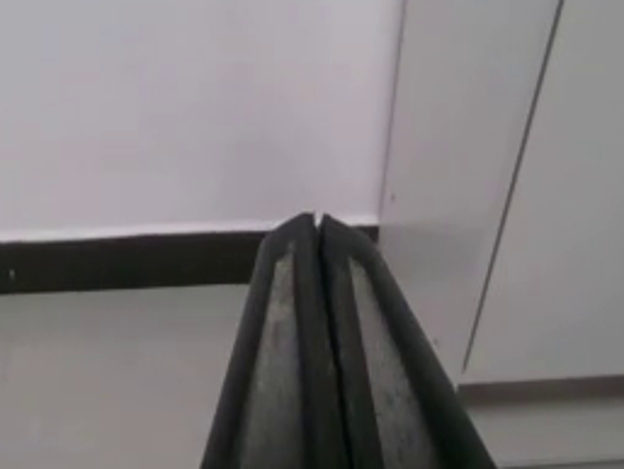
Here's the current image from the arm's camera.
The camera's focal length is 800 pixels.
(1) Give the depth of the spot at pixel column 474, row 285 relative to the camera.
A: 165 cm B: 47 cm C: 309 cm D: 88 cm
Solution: B
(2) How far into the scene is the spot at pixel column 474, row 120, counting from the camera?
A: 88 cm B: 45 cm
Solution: B
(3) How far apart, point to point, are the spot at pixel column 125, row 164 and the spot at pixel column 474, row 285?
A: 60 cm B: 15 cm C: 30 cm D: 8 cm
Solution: C
